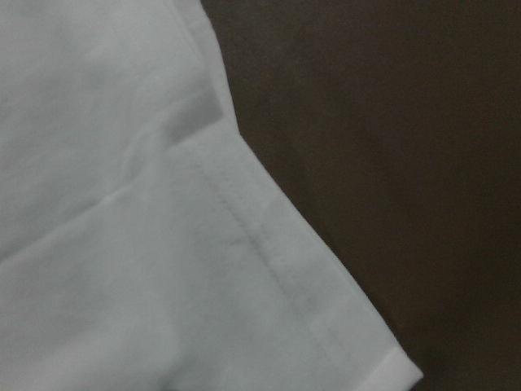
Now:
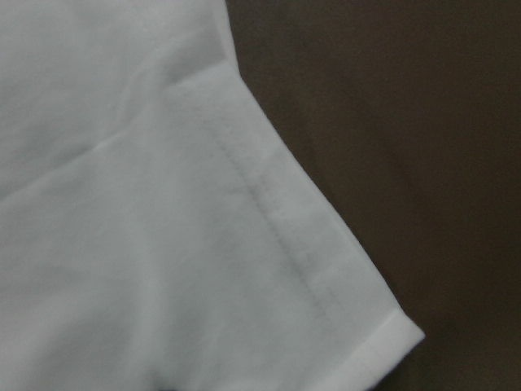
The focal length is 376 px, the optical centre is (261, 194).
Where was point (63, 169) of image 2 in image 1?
[71, 224]
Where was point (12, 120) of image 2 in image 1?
[22, 177]
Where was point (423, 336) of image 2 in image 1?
[422, 375]
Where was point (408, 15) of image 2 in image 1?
[398, 68]
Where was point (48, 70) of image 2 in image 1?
[56, 129]
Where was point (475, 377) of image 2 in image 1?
out of view
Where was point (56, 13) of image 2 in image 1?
[63, 74]
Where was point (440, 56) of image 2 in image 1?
[430, 106]
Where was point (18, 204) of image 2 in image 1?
[28, 258]
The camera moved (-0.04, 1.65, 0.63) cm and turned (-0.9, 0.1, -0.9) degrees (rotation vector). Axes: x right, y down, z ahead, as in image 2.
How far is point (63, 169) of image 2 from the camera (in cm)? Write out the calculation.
Match in image 1: (71, 224)
Lens distortion: small
Without the rotation = (71, 224) rotated by (0.9, -0.1, 0.9) degrees = (70, 215)
Disparity in y = 215 - 169 = 46 px
Pixels from centre = 215 - 194 = 21 px
Depth = (focal length * move down - pixels from centre * move ahead) / disparity = (376 * 1.65 - 21 * 0.63) / 46 = (620.4 - 13.23) / 46 = 607.17 / 46 = 13.2 cm
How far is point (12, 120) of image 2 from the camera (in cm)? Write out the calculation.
Match in image 1: (22, 177)
Lens distortion: small
Without the rotation = (22, 177) rotated by (0.9, -0.1, 0.9) degrees = (21, 167)
Disparity in y = 167 - 120 = 47 px
Pixels from centre = 167 - 194 = -27 px
Depth = (focal length * move down - pixels from centre * move ahead) / disparity = (376 * 1.65 - (-27) * 0.63) / 47 = (620.4 - (-17.01)) / 47 = 637.41 / 47 = 13.6 cm
